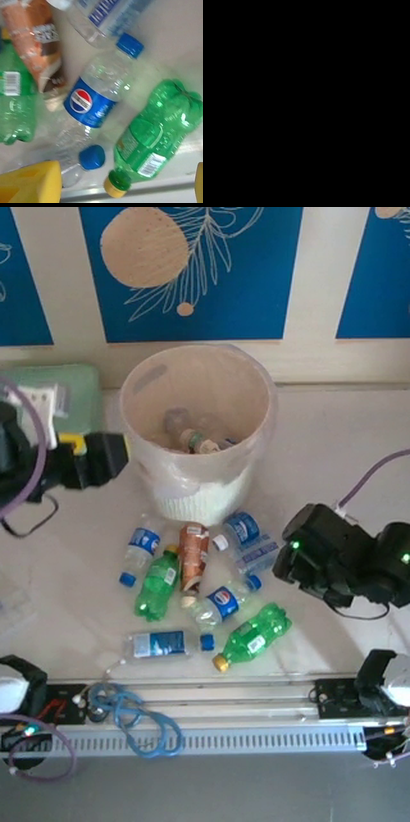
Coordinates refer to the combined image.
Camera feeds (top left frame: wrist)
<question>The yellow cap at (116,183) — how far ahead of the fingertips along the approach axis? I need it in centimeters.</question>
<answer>Around 14.3 cm</answer>
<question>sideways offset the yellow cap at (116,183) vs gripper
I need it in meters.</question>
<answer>Left 0.013 m</answer>
